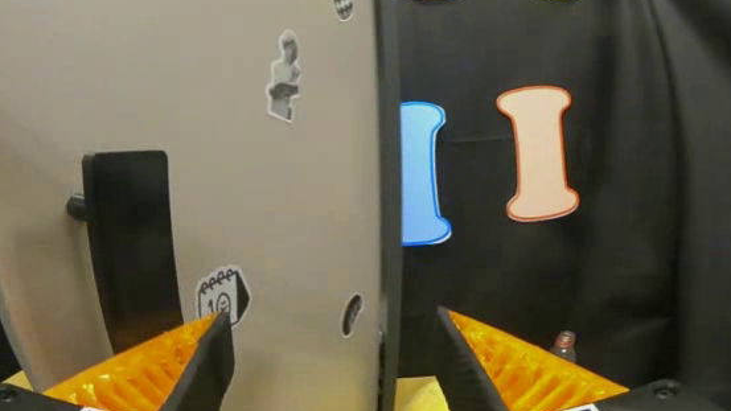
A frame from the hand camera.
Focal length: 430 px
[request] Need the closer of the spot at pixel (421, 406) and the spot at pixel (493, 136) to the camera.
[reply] the spot at pixel (421, 406)
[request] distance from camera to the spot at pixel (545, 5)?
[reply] roughly 74.6 cm
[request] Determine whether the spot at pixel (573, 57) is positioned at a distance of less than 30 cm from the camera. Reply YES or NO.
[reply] NO
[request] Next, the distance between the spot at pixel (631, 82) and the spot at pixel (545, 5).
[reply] roughly 25.8 cm
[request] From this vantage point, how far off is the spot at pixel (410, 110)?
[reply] roughly 78.8 cm
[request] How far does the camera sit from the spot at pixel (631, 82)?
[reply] roughly 74.6 cm
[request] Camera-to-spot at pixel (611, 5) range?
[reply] roughly 73.2 cm
